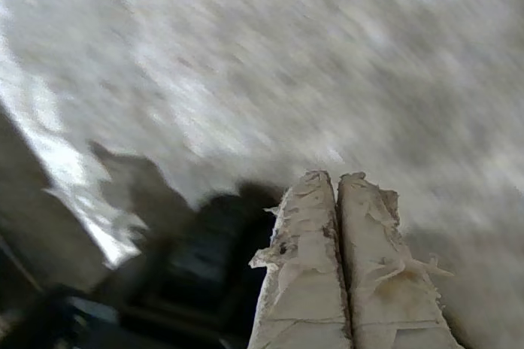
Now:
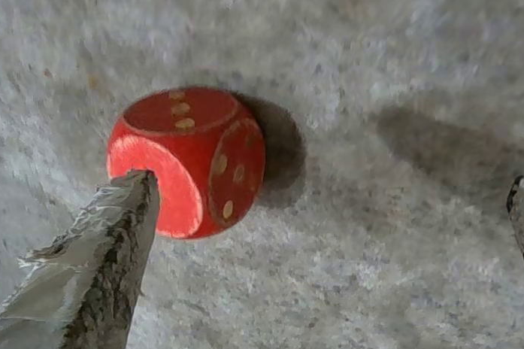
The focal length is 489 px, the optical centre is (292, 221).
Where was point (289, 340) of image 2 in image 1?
[304, 58]
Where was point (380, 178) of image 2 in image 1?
out of view
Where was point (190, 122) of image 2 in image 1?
out of view
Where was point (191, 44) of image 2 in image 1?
out of view
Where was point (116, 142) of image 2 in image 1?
out of view
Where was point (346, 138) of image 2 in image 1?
out of view
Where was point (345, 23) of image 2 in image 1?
out of view
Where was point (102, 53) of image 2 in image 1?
out of view
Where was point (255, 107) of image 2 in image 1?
out of view
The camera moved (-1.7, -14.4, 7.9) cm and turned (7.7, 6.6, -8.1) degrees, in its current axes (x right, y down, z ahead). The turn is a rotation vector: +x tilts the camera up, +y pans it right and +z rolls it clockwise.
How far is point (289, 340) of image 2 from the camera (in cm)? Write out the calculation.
In image 1: (304, 58)
Lens distortion: small
Corrected for the turn = (304, 58) rotated by (-7.7, -6.6, 8.1) degrees = (266, 127)
Shift in y = 127 - 340 = -213 px
Pixels from centre = 127 - 221 = -94 px
Depth = (focal length * move down - pixels from centre * move ahead) / shift = (489 * (-14.4) - (-94) * 7.9) / (-213) = (-7041.6 - (-742.6)) / (-213) = -6299 / (-213) = 29.6 cm
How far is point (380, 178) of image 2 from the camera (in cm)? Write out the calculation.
In image 1: out of view, so can't triangulate
Estimated depth ~ 20.4 cm
